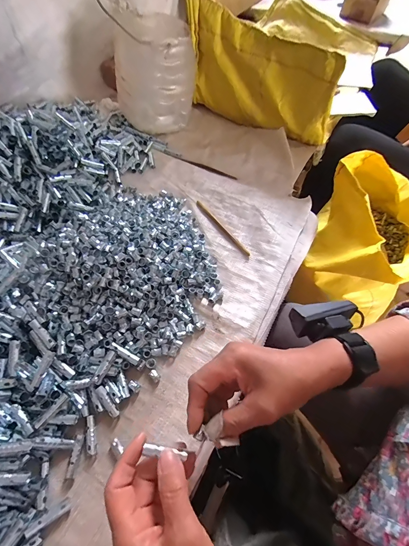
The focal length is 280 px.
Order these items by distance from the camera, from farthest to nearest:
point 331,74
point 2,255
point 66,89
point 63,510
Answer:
1. point 66,89
2. point 331,74
3. point 2,255
4. point 63,510

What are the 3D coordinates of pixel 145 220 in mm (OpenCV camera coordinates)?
(-91, -81, 434)

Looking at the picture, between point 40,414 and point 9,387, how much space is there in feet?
0.147

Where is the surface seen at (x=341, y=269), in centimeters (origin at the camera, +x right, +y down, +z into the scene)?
(24.9, -0.7, 50.7)

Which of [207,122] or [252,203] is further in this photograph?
[207,122]

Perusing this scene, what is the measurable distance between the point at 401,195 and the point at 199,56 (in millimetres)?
528

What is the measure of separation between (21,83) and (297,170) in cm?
58.1

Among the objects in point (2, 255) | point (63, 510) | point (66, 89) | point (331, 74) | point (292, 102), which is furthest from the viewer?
point (66, 89)

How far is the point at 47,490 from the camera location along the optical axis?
282mm

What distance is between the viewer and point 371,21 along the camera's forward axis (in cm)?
84.8

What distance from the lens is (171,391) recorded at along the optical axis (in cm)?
34.4

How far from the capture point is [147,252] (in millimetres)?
390

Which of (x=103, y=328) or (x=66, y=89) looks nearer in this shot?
(x=103, y=328)

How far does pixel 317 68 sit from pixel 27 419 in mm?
659

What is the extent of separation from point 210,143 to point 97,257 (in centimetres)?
39.4

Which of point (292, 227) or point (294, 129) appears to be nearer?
point (292, 227)

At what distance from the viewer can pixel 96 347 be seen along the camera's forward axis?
1.130ft

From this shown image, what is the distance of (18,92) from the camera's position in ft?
1.862

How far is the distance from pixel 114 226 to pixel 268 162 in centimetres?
36.3

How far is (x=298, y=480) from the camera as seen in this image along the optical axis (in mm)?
473

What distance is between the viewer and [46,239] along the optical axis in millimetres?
419

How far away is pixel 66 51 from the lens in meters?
0.567

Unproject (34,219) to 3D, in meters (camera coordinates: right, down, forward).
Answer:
(-0.269, -0.084, 0.443)
